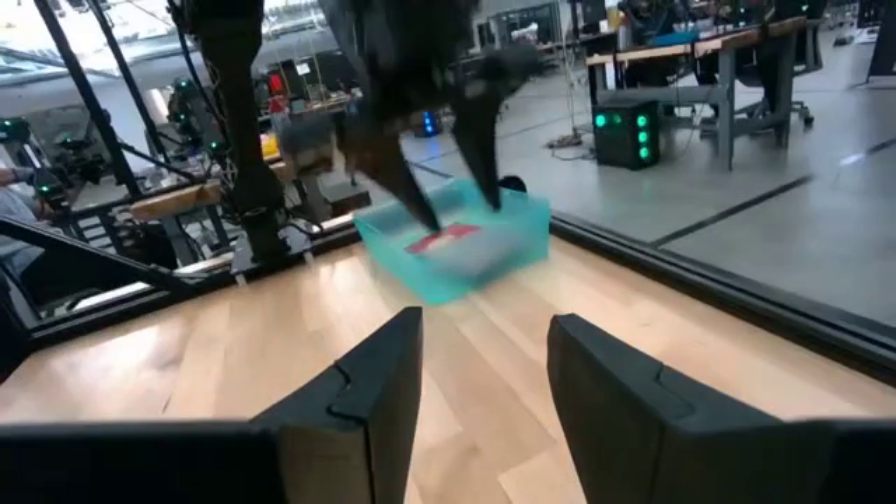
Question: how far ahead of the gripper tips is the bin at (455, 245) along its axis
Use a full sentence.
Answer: Only counting the approach direction, the bin at (455, 245) is forward of the fingertip plane by 36.2 centimeters.

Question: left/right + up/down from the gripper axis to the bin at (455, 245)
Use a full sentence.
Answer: To line the gripper up with the bin at (455, 245) in its own frame, it should move 0.1 centimeters to the left and 11.3 centimeters down.

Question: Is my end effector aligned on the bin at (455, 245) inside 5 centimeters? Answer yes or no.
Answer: No.

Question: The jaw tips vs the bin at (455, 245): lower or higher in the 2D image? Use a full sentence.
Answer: The jaw tips are lower in the 2D image.

